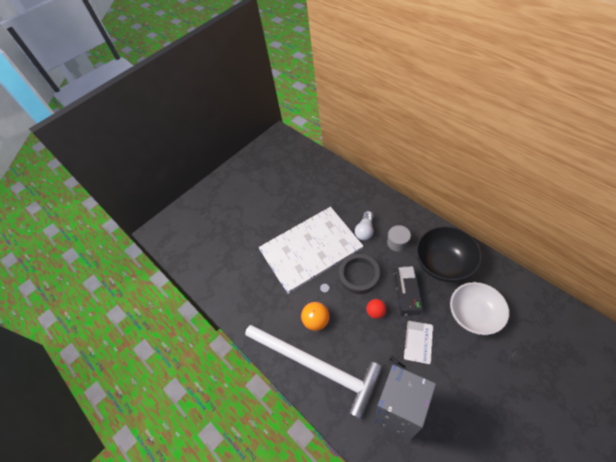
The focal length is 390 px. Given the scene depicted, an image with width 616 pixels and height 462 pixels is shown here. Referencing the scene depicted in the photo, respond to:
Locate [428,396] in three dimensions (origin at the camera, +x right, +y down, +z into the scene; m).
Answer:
(0.188, 0.256, 0.605)

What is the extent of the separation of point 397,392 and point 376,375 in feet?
0.625

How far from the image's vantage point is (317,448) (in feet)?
4.829

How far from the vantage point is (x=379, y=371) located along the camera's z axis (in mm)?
805

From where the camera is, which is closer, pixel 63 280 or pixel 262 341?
pixel 262 341

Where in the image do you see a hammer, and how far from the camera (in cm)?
[325,370], 81.4 cm

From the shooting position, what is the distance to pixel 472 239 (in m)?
0.910

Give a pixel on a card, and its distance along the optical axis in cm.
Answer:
(419, 342), 84.7 cm

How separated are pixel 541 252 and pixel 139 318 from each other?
1.685 metres

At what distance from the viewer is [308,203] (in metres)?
1.091

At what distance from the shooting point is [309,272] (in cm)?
95.9

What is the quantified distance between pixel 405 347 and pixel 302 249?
0.341 metres

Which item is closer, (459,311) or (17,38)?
(459,311)

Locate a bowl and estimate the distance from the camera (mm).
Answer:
(449, 253), 952 mm

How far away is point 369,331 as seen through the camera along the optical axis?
87.3 cm

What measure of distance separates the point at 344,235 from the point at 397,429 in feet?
1.530

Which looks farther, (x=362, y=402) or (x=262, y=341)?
(x=262, y=341)

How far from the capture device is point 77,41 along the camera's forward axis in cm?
209.0

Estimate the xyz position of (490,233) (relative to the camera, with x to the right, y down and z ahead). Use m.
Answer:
(0.575, 0.008, 1.227)

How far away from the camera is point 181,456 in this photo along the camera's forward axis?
1508 millimetres
